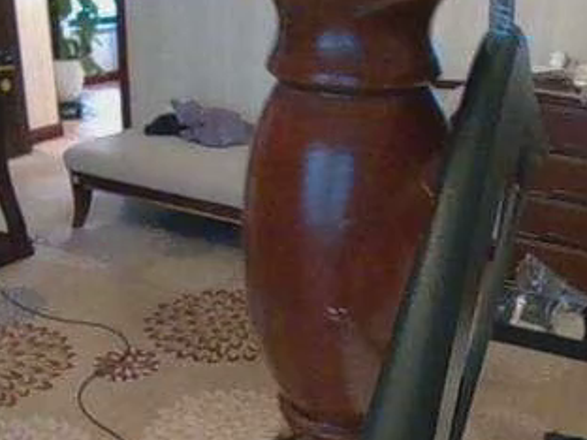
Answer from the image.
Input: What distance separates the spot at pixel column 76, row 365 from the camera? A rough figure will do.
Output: about 8 feet
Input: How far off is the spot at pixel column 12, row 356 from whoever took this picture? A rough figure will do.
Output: about 8 feet
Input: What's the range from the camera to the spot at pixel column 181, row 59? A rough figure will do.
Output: about 13 feet
